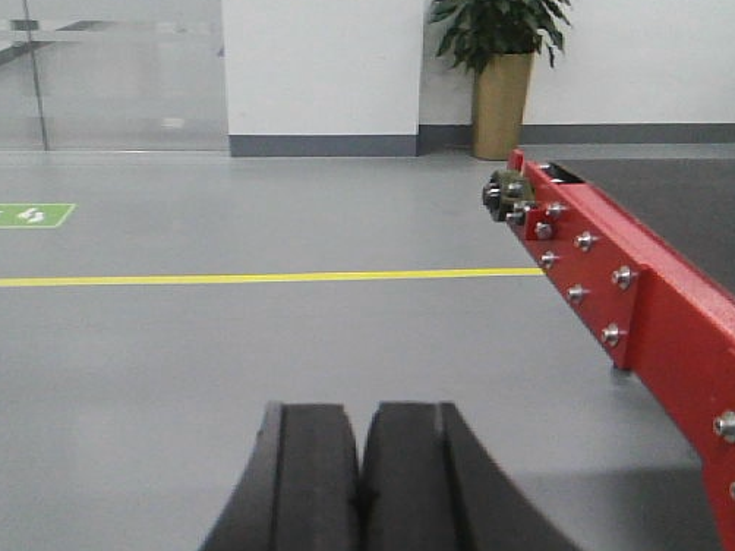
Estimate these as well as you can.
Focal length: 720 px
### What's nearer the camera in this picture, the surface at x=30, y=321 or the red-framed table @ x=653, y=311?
The red-framed table @ x=653, y=311.

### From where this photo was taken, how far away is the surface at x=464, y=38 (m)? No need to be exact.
~3.3 meters.

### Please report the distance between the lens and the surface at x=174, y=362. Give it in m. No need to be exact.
~1.8 meters.

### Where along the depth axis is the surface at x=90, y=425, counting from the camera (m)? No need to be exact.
~1.6 meters.

